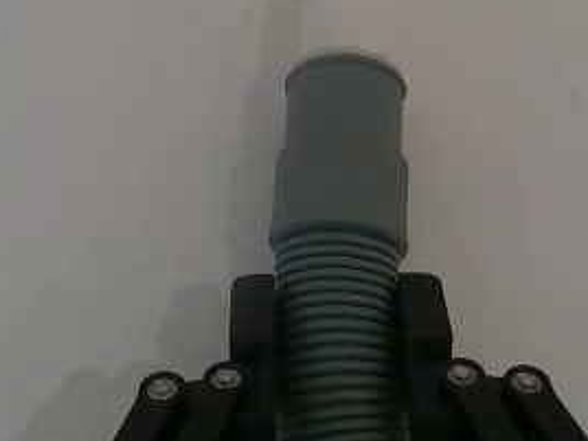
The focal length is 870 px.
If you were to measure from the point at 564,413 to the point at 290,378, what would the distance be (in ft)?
0.156

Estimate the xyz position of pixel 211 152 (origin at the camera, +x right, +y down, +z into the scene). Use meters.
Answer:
(-0.020, -0.017, 0.215)

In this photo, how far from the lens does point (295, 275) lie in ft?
0.544

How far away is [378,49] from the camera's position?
22.4cm

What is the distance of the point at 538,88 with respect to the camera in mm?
216

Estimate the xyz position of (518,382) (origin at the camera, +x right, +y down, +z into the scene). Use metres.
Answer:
(0.038, 0.027, 0.147)

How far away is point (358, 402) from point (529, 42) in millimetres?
115

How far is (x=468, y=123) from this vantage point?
21.3 cm

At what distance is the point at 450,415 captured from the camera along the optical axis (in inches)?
5.70

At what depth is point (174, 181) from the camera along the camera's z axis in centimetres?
21.2

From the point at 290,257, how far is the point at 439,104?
71mm

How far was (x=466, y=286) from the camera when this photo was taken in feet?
0.640

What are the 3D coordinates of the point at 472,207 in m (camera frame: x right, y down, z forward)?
(0.042, -0.003, 0.203)

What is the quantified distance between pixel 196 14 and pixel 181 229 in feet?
0.209

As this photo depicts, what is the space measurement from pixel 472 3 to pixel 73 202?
0.116 metres

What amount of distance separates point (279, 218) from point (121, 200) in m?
0.055

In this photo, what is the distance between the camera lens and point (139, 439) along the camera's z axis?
14.1cm

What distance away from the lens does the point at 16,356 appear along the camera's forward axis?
0.195 m
